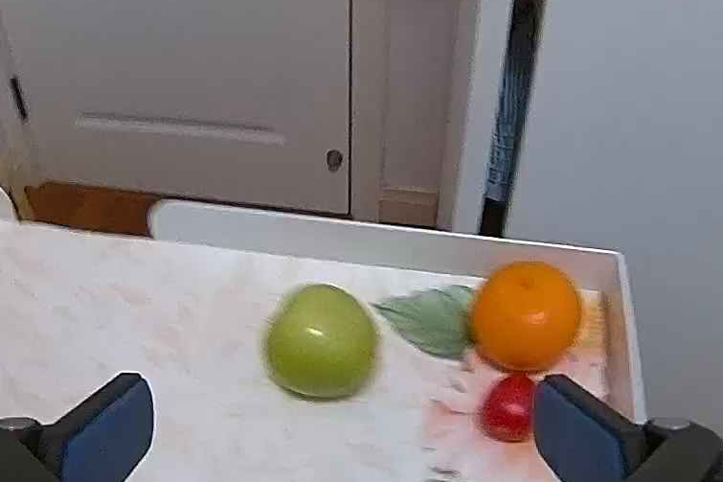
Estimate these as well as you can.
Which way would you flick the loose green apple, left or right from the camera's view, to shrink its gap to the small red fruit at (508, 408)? right
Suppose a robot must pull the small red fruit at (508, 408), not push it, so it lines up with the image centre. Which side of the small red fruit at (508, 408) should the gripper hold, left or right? left
